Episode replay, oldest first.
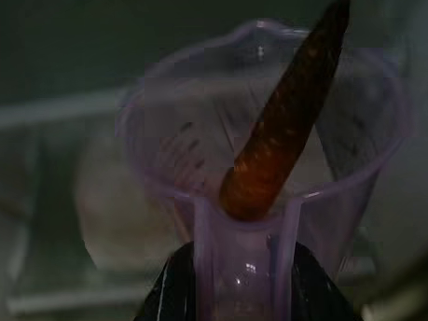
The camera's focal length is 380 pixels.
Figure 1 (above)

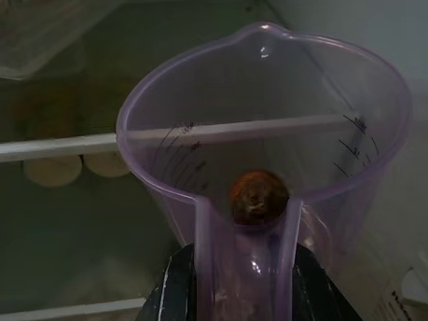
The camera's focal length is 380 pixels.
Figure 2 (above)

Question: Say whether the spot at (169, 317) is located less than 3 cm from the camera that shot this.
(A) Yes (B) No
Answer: (B)

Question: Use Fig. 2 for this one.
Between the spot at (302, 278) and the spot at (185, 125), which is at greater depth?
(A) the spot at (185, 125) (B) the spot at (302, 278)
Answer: (A)

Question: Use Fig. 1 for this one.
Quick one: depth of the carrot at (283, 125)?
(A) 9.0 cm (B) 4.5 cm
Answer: (A)

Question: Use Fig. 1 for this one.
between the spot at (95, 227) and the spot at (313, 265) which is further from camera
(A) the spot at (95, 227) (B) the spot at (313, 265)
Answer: (A)

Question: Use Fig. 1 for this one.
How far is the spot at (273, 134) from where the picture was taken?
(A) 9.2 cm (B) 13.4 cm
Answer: (A)

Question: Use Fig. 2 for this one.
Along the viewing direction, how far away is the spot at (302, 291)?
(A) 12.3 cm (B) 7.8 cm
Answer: (B)

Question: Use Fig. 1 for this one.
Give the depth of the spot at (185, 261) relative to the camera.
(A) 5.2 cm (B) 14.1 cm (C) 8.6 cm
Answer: (C)

